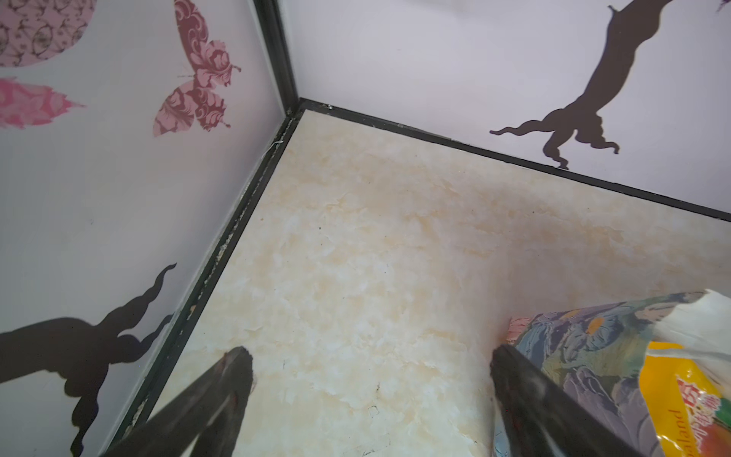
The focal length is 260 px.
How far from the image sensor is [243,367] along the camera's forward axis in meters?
0.09

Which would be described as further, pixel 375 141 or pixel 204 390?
pixel 375 141

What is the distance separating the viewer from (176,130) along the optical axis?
0.35 m

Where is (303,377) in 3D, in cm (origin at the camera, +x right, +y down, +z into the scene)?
(-9.6, 21.4, 36.7)

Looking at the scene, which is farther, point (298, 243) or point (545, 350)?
point (298, 243)

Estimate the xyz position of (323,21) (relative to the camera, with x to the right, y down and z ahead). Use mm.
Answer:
(-84, -333, 463)

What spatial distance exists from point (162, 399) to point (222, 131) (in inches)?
15.07

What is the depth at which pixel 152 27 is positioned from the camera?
0.949ft

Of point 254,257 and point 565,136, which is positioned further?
point 565,136

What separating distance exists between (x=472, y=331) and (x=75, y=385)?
529 millimetres

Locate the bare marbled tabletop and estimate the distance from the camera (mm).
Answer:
(355, 256), 446 mm

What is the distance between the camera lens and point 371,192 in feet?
1.65

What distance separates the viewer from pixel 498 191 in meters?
0.52

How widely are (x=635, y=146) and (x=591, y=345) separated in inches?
19.53

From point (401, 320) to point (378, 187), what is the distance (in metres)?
0.24

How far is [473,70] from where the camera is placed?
1.537 ft

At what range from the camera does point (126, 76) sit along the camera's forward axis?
0.911 ft

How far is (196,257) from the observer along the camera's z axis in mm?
449
